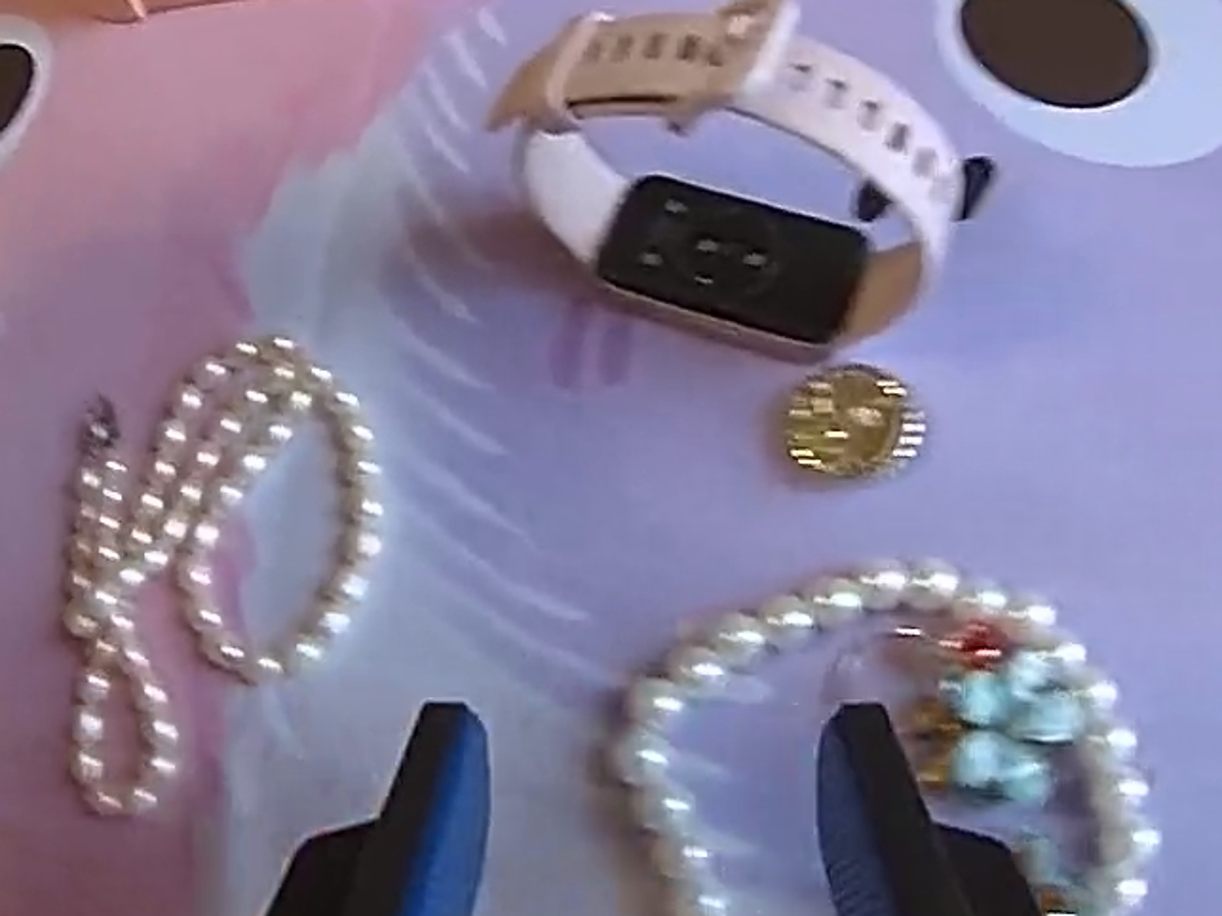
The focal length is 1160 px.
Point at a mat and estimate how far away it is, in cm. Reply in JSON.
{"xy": [1219, 457], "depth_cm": 17.3}
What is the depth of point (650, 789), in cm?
16.0
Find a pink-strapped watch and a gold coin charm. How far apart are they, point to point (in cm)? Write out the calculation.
Pink-strapped watch: pixel (744, 209), depth ≈ 19.1 cm
Gold coin charm: pixel (848, 422), depth ≈ 17.7 cm
Gap across the image ≈ 3.9 cm
Depth gap = 19.1 − 17.7 = 1.4 cm
Straight-line distance = √(gap across the image² + depth gap²) = √(3.9² + 1.4²) = 4.1 cm
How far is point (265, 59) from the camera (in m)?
0.231
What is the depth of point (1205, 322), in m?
0.184
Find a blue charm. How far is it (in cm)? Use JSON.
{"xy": [1006, 766], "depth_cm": 15.2}
